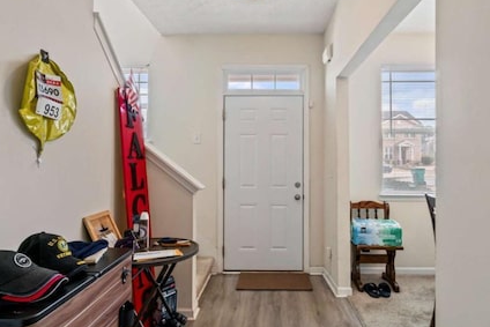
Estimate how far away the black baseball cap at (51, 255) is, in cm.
142.4
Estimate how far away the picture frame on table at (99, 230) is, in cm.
225.4
